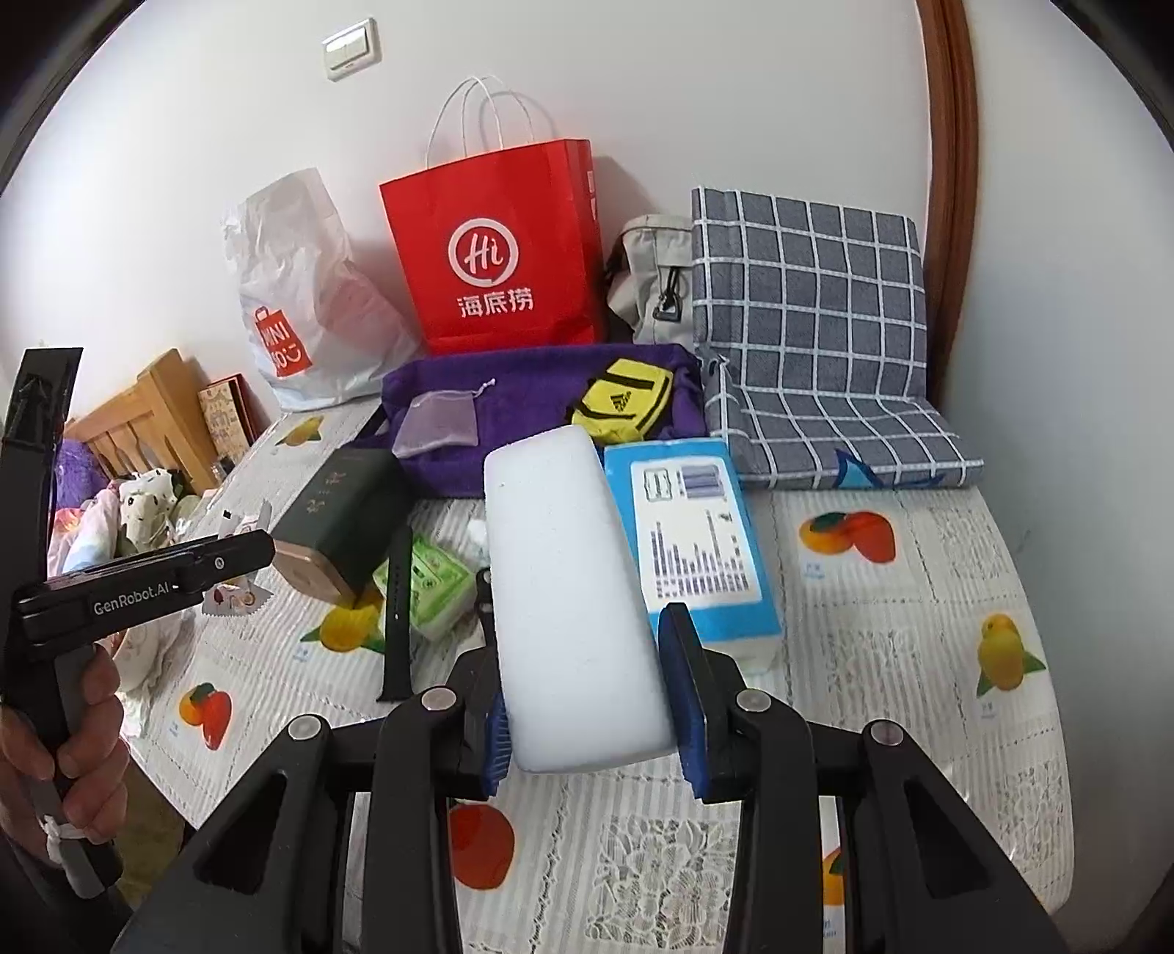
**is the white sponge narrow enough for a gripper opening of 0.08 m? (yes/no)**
yes

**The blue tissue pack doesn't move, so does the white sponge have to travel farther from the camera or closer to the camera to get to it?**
farther

